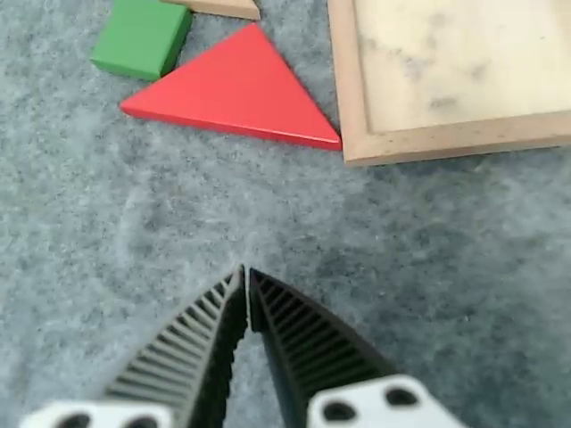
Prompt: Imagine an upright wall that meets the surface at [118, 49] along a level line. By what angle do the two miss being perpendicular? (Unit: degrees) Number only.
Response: 17

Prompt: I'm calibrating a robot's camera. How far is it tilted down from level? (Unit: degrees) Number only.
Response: 76

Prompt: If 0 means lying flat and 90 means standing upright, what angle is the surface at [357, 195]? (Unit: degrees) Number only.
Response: 0

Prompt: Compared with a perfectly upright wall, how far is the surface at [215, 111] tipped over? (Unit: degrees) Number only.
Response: 85

